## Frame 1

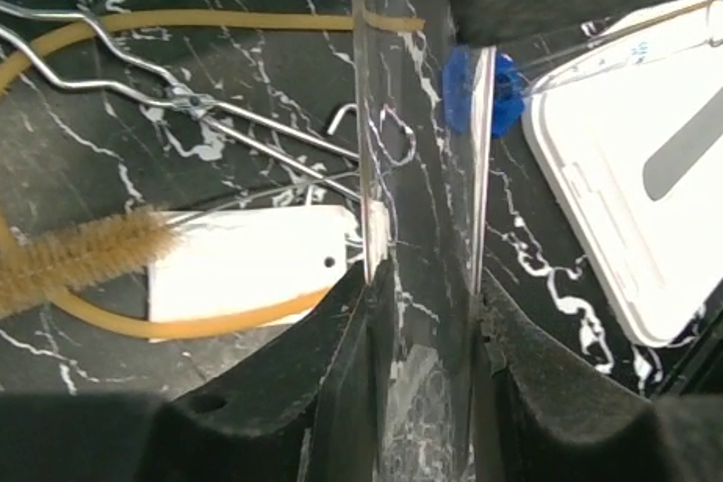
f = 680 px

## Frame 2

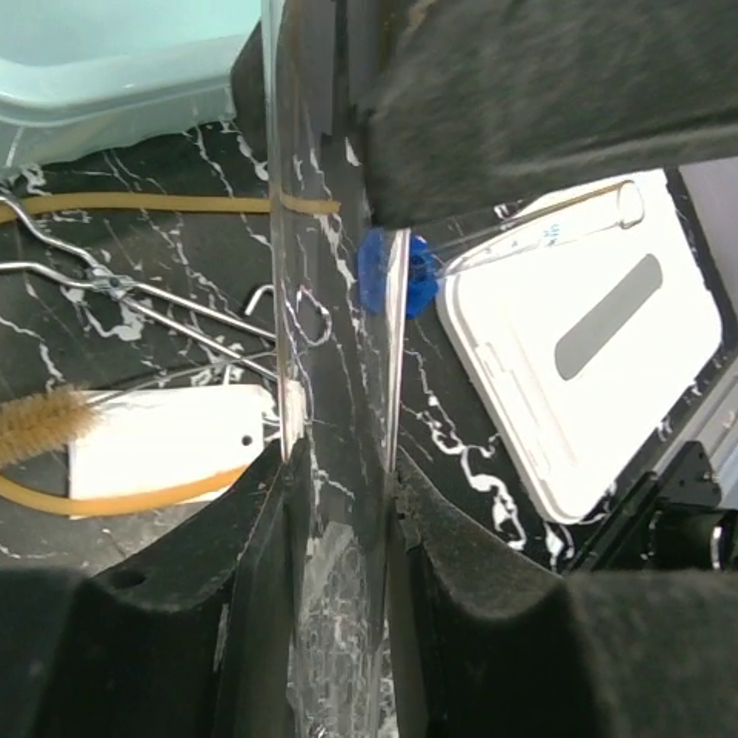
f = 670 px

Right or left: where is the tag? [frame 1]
Left.

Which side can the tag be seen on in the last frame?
Left.

